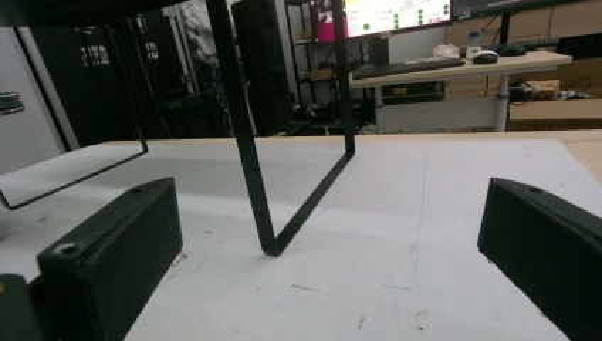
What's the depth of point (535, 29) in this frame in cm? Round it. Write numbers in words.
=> one hundred ninety-one centimetres
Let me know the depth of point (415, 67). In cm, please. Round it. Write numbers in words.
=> one hundred twenty-one centimetres
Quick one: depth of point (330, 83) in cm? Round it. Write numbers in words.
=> three hundred three centimetres
